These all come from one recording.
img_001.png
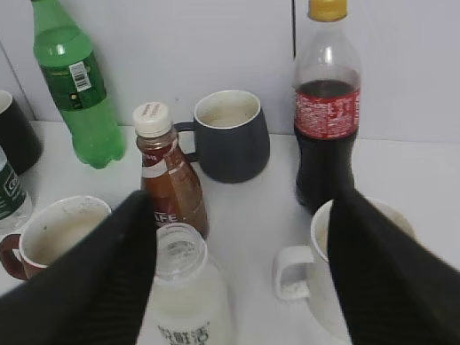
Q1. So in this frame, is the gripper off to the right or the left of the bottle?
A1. right

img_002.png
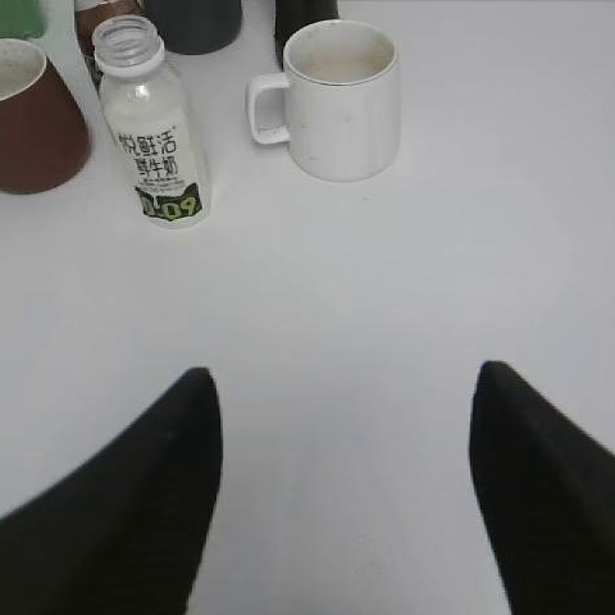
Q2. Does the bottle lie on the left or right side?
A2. left

